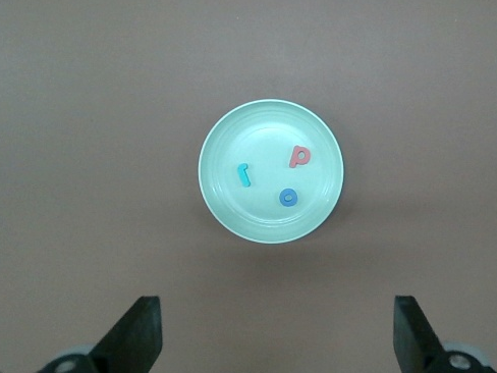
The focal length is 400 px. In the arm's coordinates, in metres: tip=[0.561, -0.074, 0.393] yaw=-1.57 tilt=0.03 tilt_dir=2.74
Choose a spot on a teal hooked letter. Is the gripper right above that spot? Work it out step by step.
Teal hooked letter: pixel (244, 174)
Where the gripper would land: (299, 167)
Gap right in the picture ≈ -0.077 m
Gap up in the picture ≈ -0.008 m
Picture right, in the arm's axes = (cos(yaw), sin(yaw)) = (cos(-1.57), sin(-1.57)) = (0.001, -1.000)
Picture up, in the arm's axes = (-sin(yaw), cos(yaw)) = (1.000, 0.001)
Move = gap right · picture right + gap up · picture up = -0.077 · (0.001, -1.000) + (-0.008) · (1.000, 0.001) = (-0.008, 0.077) m
Target = tip + move = (0.561, -0.074) + (-0.008, 0.077) = (0.553, 0.003) m
Distance to move = √((-0.008)² + 0.077²) = 0.077 m
Lined up (within 0.02 m)? 0.077 ≥ 0.02, so no
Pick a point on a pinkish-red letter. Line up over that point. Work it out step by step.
Pinkish-red letter: pixel (300, 156)
Where the gripper would land: (299, 167)
Gap right in the picture ≈ 0.002 m
Gap up in the picture ≈ 0.016 m
Picture right, in the arm's axes = (cos(yaw), sin(yaw)) = (cos(-1.57), sin(-1.57)) = (0.001, -1.000)
Picture up, in the arm's axes = (-sin(yaw), cos(yaw)) = (1.000, 0.001)
Move = gap right · picture right + gap up · picture up = 0.002 · (0.001, -1.000) + 0.016 · (1.000, 0.001) = (0.016, -0.002) m
Target = tip + move = (0.561, -0.074) + (0.016, -0.002) = (0.577, -0.076) m
Distance to move = √(0.016² + (-0.002)²) = 0.016 m
Lined up before the move (within 0.02 m)? 0.016 < 0.02, so yes
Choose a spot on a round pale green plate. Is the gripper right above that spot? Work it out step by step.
Round pale green plate: pixel (215, 202)
Where the gripper would land: (299, 167)
Gap right in the picture ≈ -0.117 m
Gap up in the picture ≈ -0.043 m
Picture right, in the arm's axes = (cos(yaw), sin(yaw)) = (cos(-1.57), sin(-1.57)) = (0.001, -1.000)
Picture up, in the arm's axes = (-sin(yaw), cos(yaw)) = (1.000, 0.001)
Move = gap right · picture right + gap up · picture up = -0.117 · (0.001, -1.000) + (-0.043) · (1.000, 0.001) = (-0.043, 0.117) m
Target = tip + move = (0.561, -0.074) + (-0.043, 0.117) = (0.518, 0.043) m
Distance to move = √((-0.043)² + 0.117²) = 0.125 m
Lined up (within 0.02 m)? 0.125 ≥ 0.02, so no
